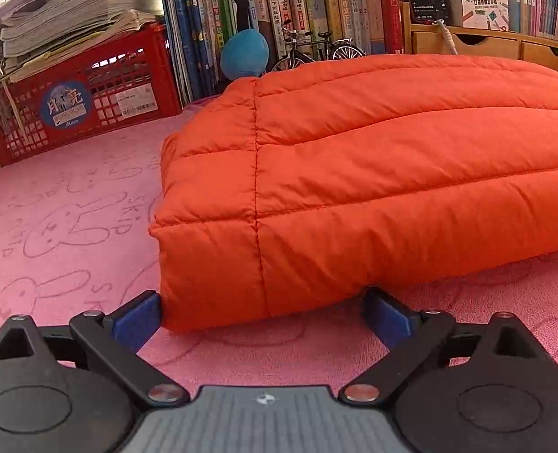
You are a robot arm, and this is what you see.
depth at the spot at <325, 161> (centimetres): 15.0
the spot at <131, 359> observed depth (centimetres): 7.1
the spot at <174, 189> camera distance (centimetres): 15.6
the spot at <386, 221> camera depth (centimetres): 12.8
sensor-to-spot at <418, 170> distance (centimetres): 13.3
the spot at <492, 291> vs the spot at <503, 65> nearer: spot at <492, 291>
